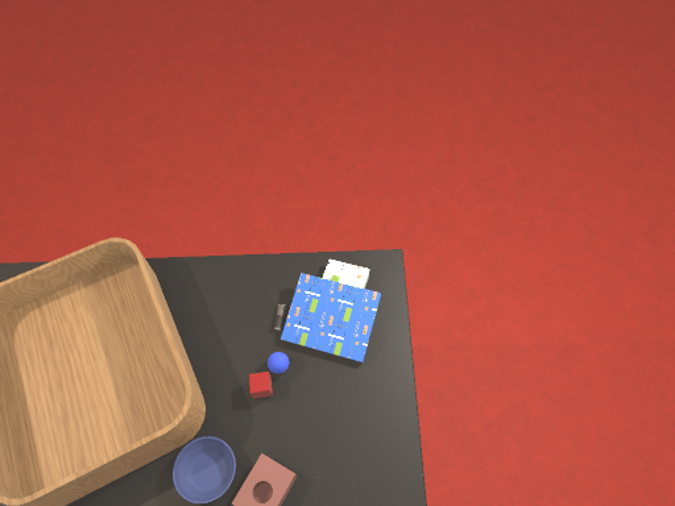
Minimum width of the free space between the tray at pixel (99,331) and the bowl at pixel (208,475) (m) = 0.013
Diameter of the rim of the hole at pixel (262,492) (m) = 0.034
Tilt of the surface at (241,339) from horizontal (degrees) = 0
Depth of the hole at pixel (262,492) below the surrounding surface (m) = 0.022
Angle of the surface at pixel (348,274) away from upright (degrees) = 90
